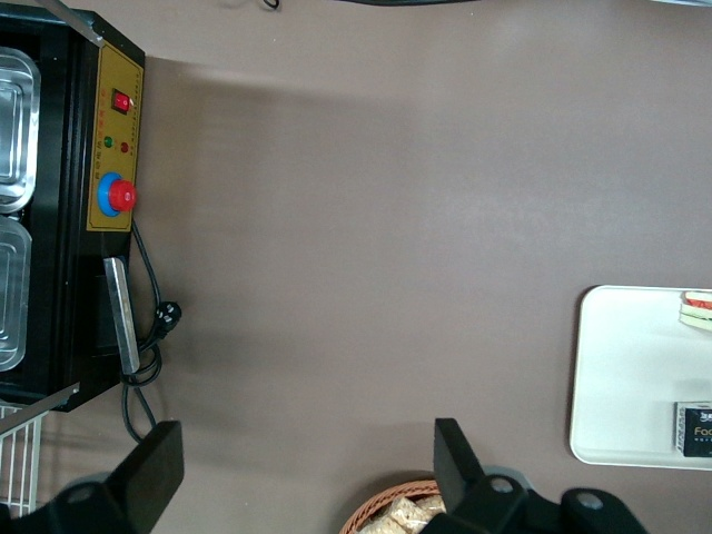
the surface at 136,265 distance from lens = 602 millimeters
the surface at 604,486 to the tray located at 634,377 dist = 162 millimeters
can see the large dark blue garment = No
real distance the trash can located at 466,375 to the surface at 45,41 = No trash can in this image
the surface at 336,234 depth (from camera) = 597 millimeters
